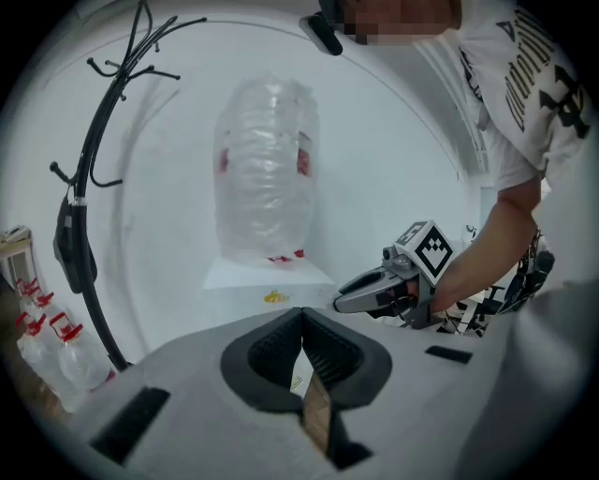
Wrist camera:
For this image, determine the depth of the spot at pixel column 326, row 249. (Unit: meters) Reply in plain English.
The spot at pixel column 326, row 249 sits 0.606 m from the camera.

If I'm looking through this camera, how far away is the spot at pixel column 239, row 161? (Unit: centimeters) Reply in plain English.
Seen from the camera, the spot at pixel column 239, row 161 lies at a depth of 26.9 cm.

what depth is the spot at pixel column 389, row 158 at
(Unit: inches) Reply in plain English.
The spot at pixel column 389, row 158 sits 26.1 in from the camera.

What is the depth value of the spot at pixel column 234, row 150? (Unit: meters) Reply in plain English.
The spot at pixel column 234, row 150 is at a depth of 0.262 m.

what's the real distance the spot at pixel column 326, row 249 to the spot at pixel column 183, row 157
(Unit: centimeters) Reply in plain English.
A string stretched from the spot at pixel column 326, row 249 to the spot at pixel column 183, row 157 would measure 67.9 cm.

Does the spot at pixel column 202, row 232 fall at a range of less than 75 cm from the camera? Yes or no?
Yes.

